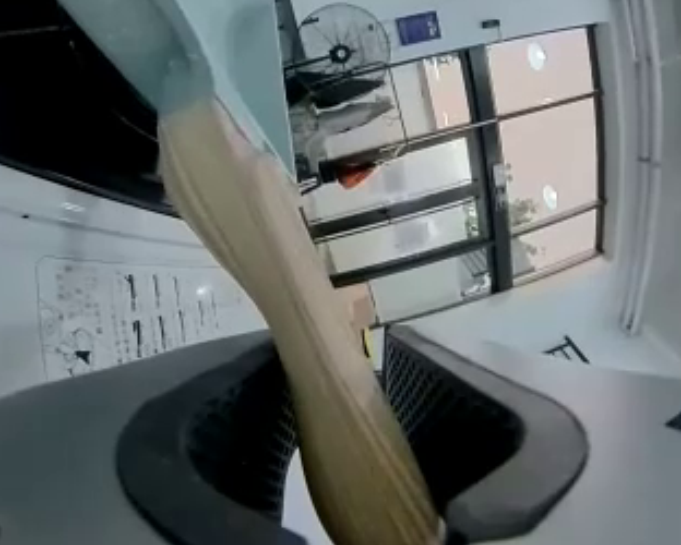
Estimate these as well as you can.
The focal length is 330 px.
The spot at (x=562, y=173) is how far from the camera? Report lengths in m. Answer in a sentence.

The spot at (x=562, y=173) is at a depth of 3.97 m.

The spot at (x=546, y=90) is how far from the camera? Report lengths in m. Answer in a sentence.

The spot at (x=546, y=90) is at a depth of 3.31 m.

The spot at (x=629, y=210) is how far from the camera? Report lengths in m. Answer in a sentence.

The spot at (x=629, y=210) is at a depth of 3.93 m.

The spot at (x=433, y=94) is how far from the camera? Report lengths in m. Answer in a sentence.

The spot at (x=433, y=94) is at a depth of 3.33 m.

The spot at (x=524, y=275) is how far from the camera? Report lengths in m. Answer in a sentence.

The spot at (x=524, y=275) is at a depth of 4.86 m.

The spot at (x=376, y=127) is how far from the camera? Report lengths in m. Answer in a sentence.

The spot at (x=376, y=127) is at a depth of 3.49 m.

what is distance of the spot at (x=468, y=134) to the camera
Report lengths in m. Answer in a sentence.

Seen from the camera, the spot at (x=468, y=134) lies at a depth of 3.60 m.

